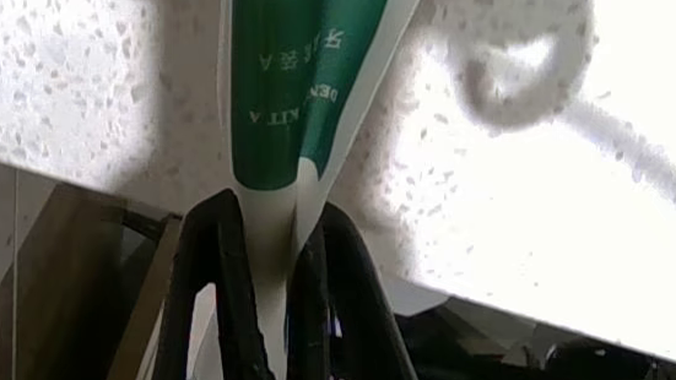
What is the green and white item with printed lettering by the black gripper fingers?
It is a packaged dental kit.

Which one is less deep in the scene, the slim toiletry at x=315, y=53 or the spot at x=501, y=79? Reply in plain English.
The slim toiletry at x=315, y=53 sits closer.

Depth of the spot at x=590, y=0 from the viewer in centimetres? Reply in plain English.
I'd estimate 20.0 centimeters.

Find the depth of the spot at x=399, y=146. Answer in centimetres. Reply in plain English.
Around 23.1 centimeters.

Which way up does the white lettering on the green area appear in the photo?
upside down

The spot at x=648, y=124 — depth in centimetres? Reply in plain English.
22.0 centimeters or so.

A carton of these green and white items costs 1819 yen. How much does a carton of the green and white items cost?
1819 yen

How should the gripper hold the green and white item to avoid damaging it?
gently, without crushing it

